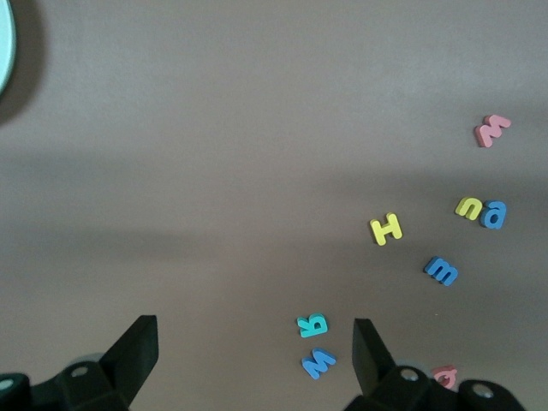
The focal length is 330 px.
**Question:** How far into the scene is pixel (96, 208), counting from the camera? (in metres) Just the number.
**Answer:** 0.366

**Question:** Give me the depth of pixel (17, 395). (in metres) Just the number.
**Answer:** 0.094

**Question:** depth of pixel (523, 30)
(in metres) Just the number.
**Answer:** 0.343

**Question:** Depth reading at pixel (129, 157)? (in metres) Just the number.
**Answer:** 0.355

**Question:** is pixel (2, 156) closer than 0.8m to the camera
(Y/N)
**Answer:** Y

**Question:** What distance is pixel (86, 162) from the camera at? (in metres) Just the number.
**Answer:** 0.353

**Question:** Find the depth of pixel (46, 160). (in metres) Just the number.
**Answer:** 0.350

